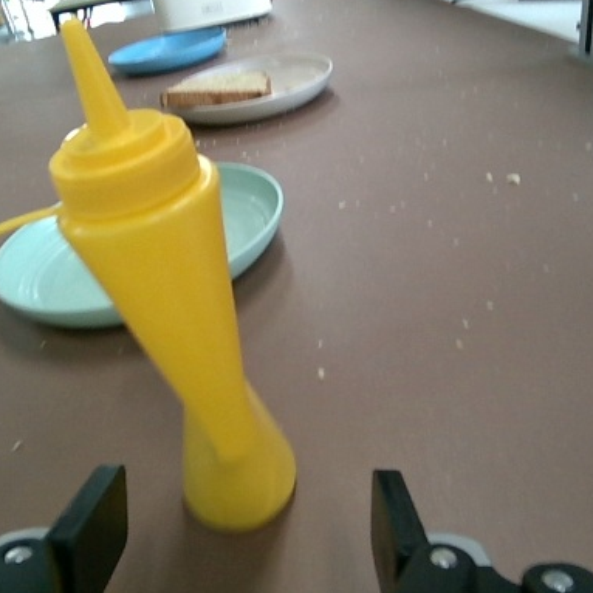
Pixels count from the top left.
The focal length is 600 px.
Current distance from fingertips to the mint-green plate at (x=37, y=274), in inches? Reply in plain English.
Distance from the claw tips to the mint-green plate at (x=37, y=274) is estimated at 11.8 inches.

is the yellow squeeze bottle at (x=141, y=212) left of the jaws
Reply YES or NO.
YES.

